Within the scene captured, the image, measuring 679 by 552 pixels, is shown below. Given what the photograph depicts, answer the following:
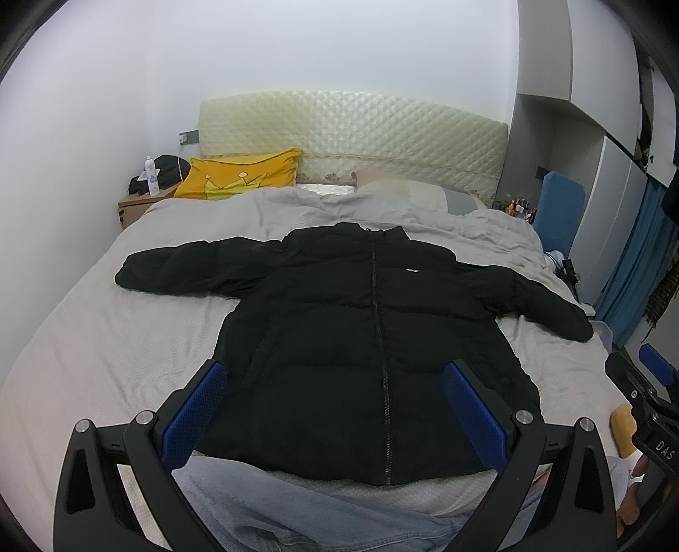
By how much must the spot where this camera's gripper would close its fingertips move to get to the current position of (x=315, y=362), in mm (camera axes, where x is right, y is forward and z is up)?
(-29, 254, -86)

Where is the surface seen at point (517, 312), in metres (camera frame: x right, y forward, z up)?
(0.460, 0.537, -0.073)

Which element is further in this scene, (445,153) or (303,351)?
(445,153)

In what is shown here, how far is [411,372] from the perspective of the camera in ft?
1.231

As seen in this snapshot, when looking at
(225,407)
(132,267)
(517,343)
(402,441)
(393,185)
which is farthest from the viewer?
(393,185)

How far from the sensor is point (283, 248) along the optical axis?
2.150ft

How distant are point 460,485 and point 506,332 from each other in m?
0.378

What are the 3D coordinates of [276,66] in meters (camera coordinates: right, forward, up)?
(-0.313, 1.009, 1.165)

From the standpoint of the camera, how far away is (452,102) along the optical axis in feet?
3.508

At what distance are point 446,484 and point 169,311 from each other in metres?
0.635

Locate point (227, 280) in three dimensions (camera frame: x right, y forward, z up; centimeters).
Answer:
(-23.7, 54.3, 0.7)

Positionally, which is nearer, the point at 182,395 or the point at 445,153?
the point at 182,395

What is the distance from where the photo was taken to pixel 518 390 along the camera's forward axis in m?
0.339

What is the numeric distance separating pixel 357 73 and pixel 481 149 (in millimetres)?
780

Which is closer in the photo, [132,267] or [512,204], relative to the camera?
[132,267]

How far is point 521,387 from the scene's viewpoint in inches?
13.47

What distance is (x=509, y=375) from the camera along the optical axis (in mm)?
376

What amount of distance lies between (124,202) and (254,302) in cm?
128.0

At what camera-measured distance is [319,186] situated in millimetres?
1279

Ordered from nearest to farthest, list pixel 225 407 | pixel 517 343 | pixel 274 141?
1. pixel 225 407
2. pixel 517 343
3. pixel 274 141

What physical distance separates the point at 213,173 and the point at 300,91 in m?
0.614

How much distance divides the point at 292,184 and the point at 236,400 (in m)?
1.067

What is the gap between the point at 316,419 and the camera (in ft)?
1.002

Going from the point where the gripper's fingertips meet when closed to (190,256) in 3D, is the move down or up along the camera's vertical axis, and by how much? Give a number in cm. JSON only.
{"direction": "up", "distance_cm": 10.3}

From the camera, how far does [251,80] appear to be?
1.054 meters

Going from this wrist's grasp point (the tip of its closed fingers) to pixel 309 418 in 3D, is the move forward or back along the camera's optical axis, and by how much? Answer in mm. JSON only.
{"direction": "forward", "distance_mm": 177}

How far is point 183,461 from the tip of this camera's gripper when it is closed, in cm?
8.9
